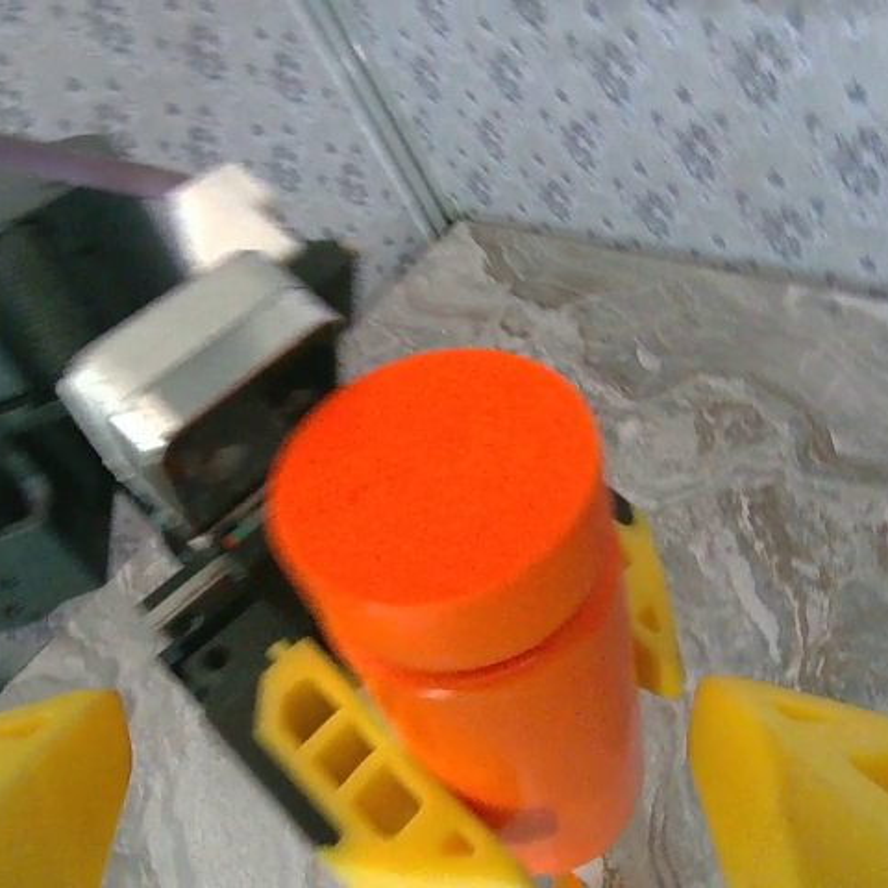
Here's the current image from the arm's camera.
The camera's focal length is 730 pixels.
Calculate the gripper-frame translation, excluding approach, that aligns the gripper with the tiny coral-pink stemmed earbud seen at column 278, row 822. not in view
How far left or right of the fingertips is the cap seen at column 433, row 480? 0.004 metres to the right
